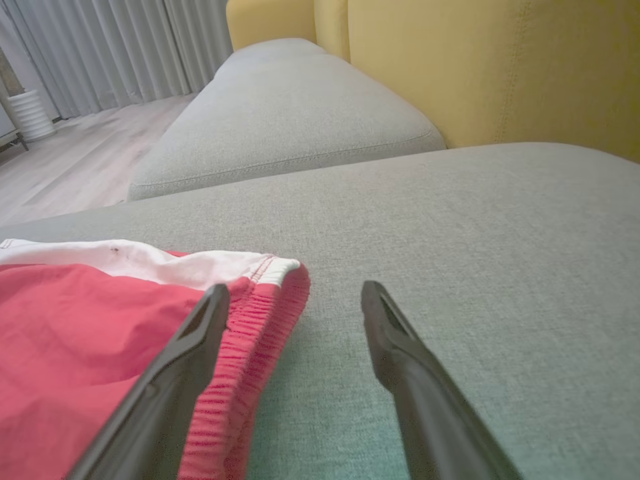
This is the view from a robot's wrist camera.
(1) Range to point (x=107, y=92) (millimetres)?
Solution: 3242
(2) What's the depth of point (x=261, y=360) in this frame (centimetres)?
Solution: 13.1
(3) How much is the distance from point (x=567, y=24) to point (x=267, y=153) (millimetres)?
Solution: 406
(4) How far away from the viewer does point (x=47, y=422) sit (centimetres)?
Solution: 11.0
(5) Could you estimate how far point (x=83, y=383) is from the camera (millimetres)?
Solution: 140
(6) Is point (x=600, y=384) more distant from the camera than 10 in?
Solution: No.
